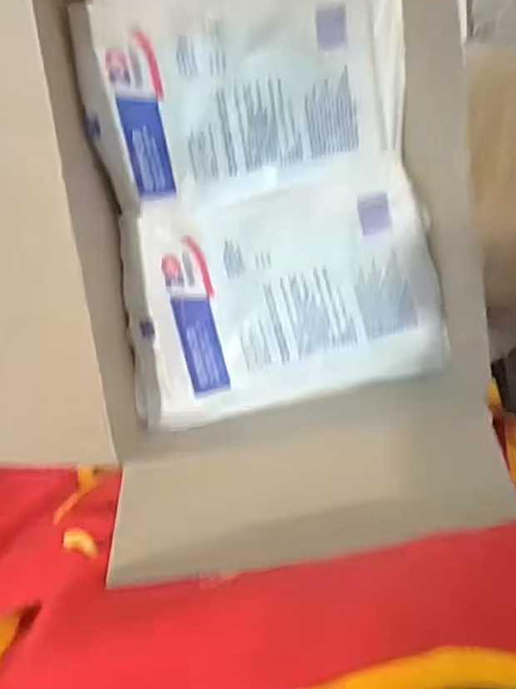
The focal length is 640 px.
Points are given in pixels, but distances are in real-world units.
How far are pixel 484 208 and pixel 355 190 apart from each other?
0.160 meters

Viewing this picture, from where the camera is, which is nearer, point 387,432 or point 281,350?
point 387,432

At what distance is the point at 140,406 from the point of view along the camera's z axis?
1.288 ft

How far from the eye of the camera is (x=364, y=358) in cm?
39.3

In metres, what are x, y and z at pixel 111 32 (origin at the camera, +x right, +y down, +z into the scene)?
(-0.081, -0.174, 0.349)

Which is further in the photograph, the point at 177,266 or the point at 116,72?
the point at 177,266

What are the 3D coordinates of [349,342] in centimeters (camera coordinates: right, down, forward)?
(5.7, -0.2, 39.4)

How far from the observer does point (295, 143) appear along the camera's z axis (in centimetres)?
38.9

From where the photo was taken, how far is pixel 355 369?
39.4cm

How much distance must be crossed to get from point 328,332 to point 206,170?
12.3 cm

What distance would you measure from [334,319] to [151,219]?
126 millimetres

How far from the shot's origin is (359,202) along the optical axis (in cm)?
37.9

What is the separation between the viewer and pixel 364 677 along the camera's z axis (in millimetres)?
168

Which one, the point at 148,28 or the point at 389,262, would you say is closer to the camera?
the point at 148,28

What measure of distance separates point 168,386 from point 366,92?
8.66 inches

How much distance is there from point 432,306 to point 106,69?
23.6cm

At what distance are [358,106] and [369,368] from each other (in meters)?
0.165

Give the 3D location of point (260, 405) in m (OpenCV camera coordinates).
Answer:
(0.002, 0.036, 0.396)

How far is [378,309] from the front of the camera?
0.393 m

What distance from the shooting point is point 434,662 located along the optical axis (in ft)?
0.549

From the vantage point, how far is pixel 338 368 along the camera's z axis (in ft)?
1.297
